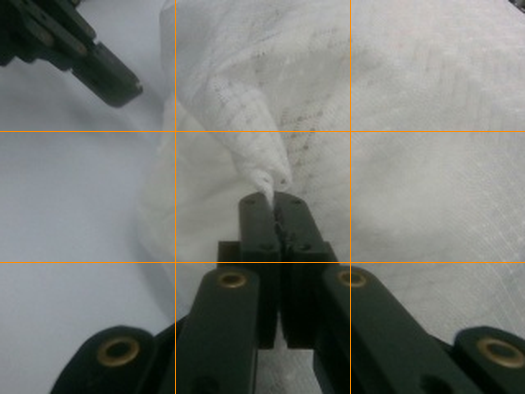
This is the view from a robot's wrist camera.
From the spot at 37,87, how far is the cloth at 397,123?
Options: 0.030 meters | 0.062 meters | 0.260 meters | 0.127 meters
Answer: 0.260 meters
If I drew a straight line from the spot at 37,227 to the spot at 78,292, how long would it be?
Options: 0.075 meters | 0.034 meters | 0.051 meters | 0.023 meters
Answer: 0.051 meters
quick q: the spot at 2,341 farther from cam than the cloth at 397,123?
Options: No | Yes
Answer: Yes
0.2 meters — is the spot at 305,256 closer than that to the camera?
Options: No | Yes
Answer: Yes
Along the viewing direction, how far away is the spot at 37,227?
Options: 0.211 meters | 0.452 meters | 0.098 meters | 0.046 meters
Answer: 0.211 meters
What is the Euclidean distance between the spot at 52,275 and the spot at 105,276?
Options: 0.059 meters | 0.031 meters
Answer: 0.031 meters
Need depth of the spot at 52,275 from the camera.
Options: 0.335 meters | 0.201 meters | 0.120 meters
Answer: 0.201 meters
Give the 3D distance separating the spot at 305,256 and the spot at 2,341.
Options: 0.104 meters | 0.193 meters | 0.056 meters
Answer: 0.193 meters
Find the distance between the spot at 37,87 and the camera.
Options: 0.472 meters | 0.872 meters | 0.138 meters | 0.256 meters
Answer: 0.256 meters
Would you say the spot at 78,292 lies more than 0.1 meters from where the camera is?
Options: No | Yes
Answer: Yes
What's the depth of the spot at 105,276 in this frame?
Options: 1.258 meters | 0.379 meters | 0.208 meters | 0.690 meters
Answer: 0.208 meters
